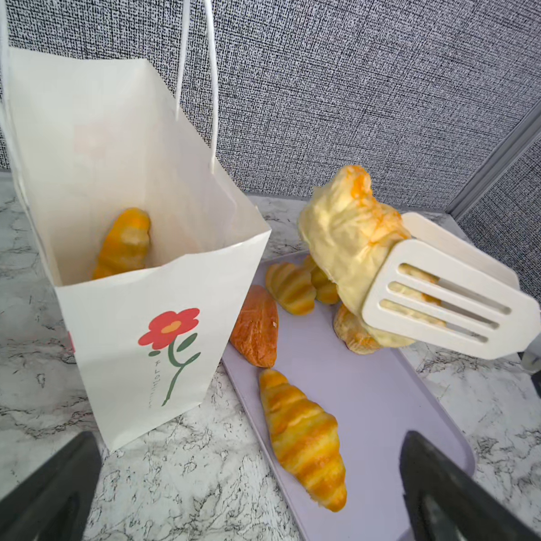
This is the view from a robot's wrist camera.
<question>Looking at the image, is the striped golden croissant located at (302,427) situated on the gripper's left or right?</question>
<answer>right</answer>
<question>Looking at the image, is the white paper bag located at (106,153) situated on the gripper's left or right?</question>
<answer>left</answer>
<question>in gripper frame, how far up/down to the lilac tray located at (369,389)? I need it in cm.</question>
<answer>24.5 cm down</answer>
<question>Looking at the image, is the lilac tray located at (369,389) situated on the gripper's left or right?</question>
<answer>right</answer>
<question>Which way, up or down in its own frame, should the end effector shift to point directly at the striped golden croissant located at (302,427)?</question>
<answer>down</answer>
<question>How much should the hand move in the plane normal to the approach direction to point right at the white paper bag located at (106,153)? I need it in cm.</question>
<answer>13.4 cm to the left, 5.2 cm up</answer>
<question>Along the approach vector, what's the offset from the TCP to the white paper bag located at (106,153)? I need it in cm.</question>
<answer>25.9 cm</answer>
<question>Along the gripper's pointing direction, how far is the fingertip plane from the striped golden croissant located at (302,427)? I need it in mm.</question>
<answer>167 mm</answer>
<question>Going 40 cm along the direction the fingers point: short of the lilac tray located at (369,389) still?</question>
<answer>no</answer>
